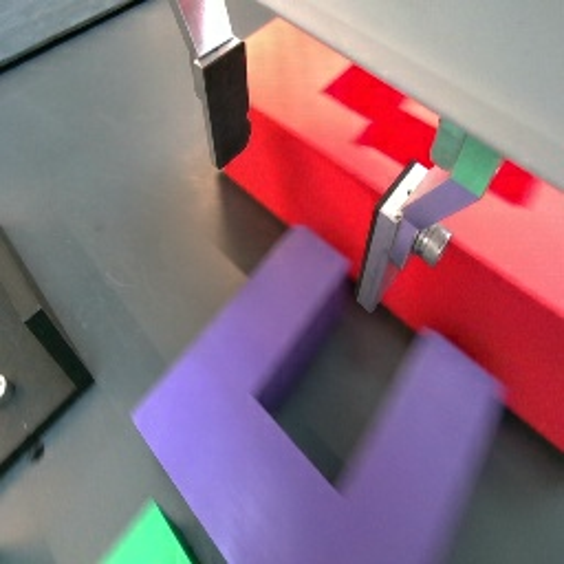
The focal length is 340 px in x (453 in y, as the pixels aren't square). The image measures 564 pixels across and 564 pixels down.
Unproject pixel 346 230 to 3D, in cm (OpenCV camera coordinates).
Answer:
(3.6, -1.9, 17.2)

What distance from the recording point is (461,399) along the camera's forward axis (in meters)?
0.13

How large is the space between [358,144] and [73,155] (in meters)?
0.20

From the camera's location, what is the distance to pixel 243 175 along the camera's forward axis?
0.707 ft

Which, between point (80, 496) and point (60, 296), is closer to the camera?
point (80, 496)

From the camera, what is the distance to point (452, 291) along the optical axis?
143 mm

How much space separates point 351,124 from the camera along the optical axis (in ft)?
0.55

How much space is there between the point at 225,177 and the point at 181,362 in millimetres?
123

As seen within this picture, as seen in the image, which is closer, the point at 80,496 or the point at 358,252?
the point at 80,496

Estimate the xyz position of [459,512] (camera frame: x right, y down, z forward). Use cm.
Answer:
(7.4, 7.0, 13.7)

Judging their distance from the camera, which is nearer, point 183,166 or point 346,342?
point 346,342

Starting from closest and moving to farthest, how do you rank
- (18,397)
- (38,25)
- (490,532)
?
(490,532) → (18,397) → (38,25)

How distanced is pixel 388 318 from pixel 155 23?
1.056 ft

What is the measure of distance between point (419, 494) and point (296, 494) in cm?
4.1

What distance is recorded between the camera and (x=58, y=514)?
0.14m

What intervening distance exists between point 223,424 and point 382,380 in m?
0.08

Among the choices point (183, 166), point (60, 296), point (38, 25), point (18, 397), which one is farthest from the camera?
point (38, 25)

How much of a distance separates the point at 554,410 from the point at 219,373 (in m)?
0.13

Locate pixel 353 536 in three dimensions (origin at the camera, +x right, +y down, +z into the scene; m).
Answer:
(0.025, 0.060, 0.108)

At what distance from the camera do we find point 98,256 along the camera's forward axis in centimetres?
20.3

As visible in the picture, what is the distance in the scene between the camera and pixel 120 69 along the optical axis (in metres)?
0.30

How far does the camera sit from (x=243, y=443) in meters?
0.12

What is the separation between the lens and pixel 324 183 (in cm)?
16.8
